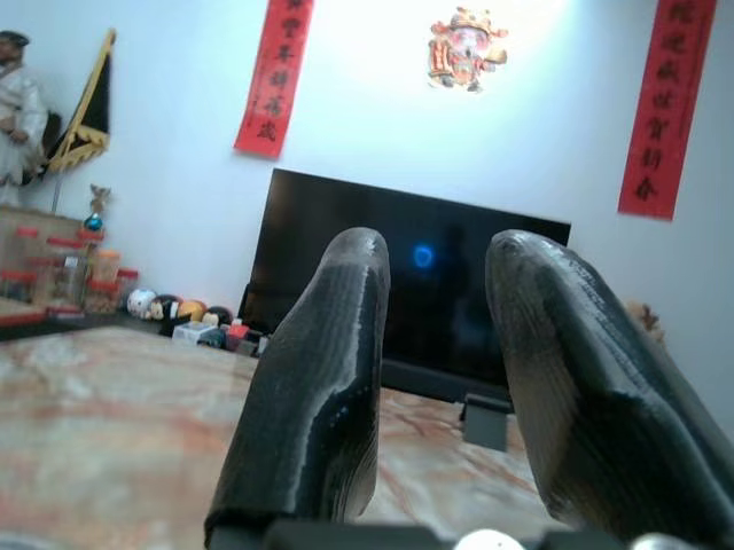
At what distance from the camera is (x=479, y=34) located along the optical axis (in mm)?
1793

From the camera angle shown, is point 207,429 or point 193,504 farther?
point 207,429

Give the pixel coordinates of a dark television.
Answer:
[436,288]

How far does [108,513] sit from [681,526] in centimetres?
39.7

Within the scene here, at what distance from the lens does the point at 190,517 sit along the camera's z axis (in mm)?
362

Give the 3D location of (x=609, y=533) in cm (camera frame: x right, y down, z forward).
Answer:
(4.5, 4.8, 8.2)

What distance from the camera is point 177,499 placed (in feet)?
1.262

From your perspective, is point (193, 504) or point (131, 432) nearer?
point (193, 504)

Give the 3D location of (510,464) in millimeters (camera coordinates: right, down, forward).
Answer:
(201, 269, 620)

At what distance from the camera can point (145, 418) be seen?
530 millimetres

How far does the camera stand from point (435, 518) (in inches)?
16.90

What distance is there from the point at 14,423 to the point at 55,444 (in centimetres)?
6.6

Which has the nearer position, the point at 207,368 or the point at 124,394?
the point at 124,394

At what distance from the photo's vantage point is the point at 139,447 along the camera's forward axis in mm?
461

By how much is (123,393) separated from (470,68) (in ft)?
5.576

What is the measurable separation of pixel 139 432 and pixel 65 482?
11.9cm

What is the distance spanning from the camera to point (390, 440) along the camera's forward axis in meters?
0.619

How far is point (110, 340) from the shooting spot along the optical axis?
849 millimetres
